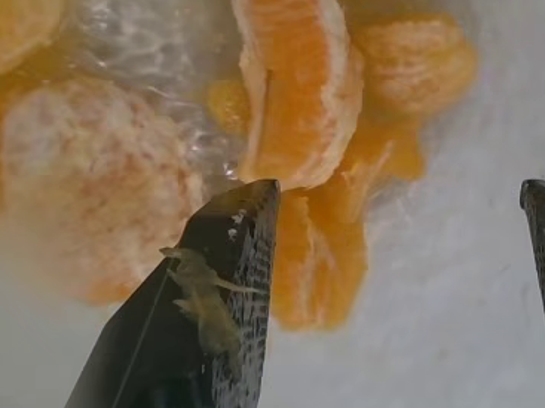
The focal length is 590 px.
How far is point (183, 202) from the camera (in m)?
0.127
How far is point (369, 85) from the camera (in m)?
0.132
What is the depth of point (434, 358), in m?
0.187
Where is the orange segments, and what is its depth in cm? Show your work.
Position in the image: (300, 70)
Edges: (241, 71), (356, 53)
Span in pixels = √((356 − 241)² + (71 − 53)²) = 116 px
Actual span ≈ 2.5 cm
Depth = focal length × actual span / span in pixels = 590 × 2.5 / 116 = 12.7 cm
